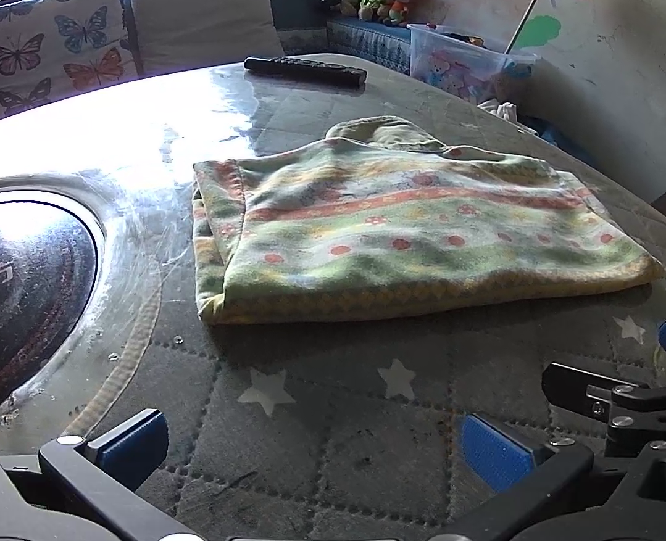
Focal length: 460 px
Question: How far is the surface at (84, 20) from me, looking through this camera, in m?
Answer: 1.33

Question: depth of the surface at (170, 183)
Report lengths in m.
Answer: 0.32

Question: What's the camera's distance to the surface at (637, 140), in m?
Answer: 1.26

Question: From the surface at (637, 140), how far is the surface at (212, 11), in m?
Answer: 1.66

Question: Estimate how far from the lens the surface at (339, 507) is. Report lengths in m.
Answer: 0.15

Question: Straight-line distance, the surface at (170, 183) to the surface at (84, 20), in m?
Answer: 1.55

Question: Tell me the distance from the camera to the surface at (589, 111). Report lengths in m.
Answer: 1.37

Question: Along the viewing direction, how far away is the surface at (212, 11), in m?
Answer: 1.61

